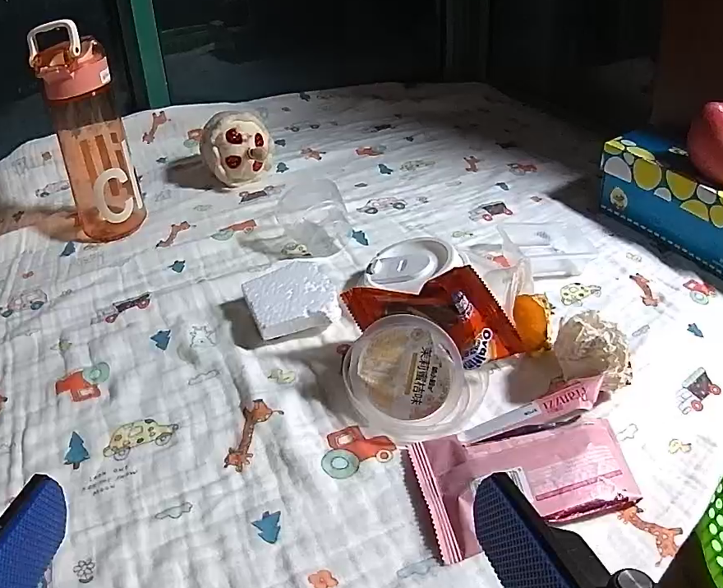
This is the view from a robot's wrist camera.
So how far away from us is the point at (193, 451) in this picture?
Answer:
11.2 inches
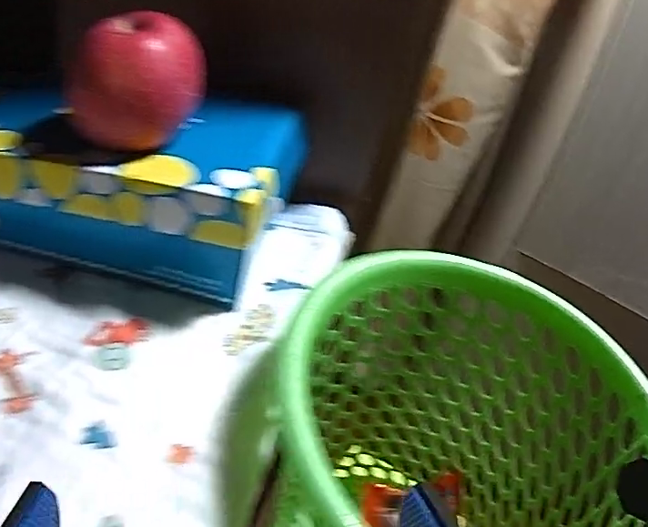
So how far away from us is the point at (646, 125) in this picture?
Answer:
22.6 inches
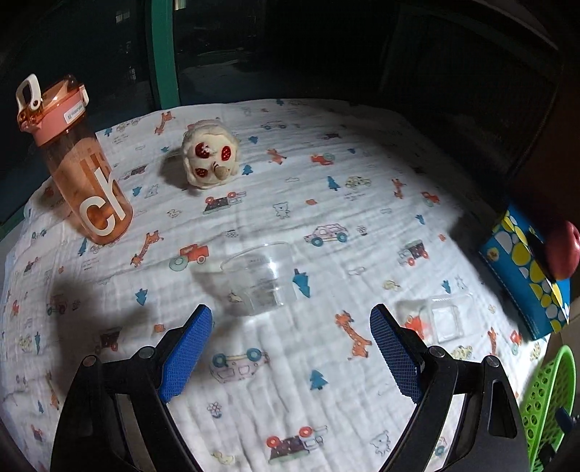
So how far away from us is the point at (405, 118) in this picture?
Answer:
20.9 inches
